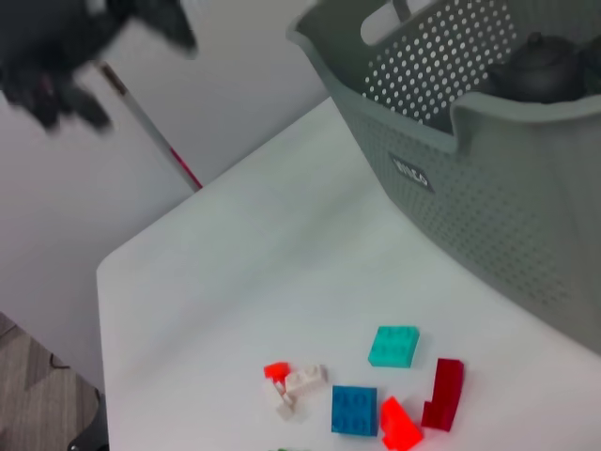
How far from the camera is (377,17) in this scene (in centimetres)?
83.2

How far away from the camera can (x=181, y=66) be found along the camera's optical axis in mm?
769

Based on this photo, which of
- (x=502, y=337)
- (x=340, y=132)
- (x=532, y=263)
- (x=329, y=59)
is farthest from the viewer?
(x=340, y=132)

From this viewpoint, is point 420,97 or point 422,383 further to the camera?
point 420,97

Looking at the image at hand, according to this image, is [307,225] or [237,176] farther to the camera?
[237,176]

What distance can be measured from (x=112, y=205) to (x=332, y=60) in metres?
0.454

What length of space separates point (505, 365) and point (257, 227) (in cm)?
36.0

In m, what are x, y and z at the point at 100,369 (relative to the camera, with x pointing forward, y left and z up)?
(0.975, 0.348, -0.239)

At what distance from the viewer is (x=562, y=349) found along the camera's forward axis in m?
0.360

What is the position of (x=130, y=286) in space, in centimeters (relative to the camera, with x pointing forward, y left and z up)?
(72.6, 22.3, -7.2)

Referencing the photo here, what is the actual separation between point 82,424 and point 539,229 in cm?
189.4

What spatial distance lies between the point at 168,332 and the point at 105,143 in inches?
12.56

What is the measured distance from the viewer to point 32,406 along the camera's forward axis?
2096 mm

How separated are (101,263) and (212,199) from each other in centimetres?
18.8

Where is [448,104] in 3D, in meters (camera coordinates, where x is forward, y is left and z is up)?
(0.586, -0.146, 0.127)

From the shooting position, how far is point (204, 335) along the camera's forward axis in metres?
0.567

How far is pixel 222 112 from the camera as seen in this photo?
816mm

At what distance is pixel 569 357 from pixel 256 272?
32.7 centimetres

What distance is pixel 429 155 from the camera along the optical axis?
1.125 feet

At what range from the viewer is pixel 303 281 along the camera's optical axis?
0.546 m

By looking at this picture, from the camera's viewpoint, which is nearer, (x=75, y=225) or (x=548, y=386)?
(x=548, y=386)

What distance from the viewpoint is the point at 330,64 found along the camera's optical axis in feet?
1.715

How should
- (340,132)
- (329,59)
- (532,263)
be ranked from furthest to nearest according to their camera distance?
(340,132) > (329,59) > (532,263)
